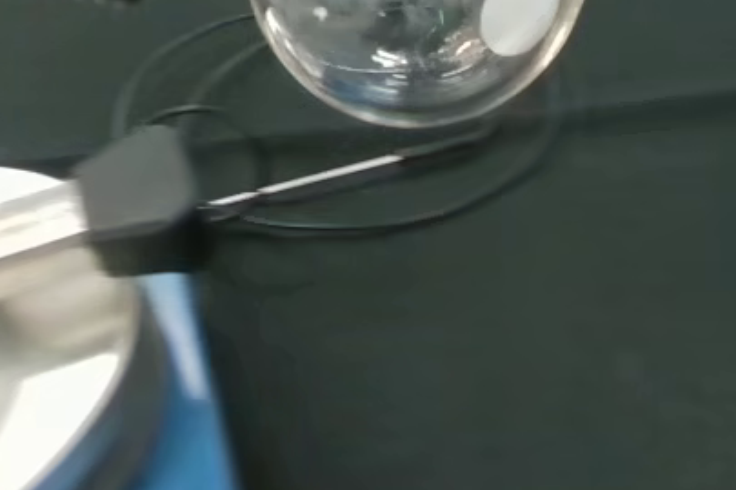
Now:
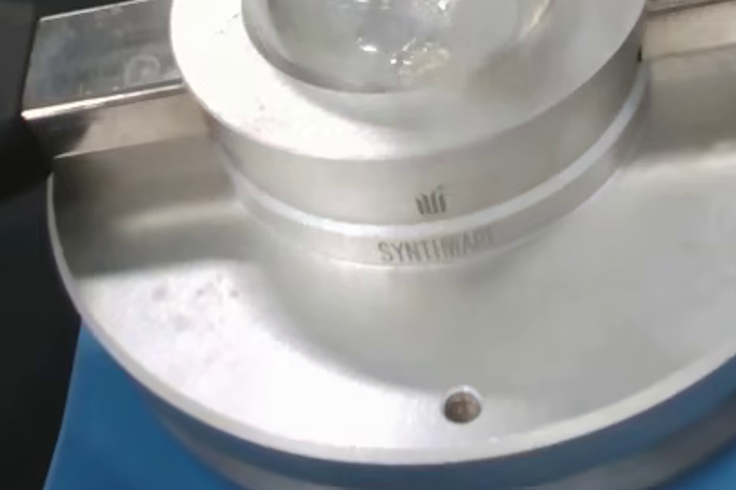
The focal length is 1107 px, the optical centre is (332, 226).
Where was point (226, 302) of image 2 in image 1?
out of view
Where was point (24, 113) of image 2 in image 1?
out of view
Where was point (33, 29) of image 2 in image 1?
out of view
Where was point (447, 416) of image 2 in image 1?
out of view
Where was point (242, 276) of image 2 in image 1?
out of view
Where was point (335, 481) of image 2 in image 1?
out of view
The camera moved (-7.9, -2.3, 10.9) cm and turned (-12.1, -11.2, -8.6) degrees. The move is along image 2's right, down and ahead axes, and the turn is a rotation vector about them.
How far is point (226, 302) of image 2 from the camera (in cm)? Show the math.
Same point in image 1: out of view, so can't triangulate
Estimated depth ≈ 18.7 cm
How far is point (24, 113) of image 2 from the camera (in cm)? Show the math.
Same point in image 1: out of view, so can't triangulate
Estimated depth ≈ 18.8 cm
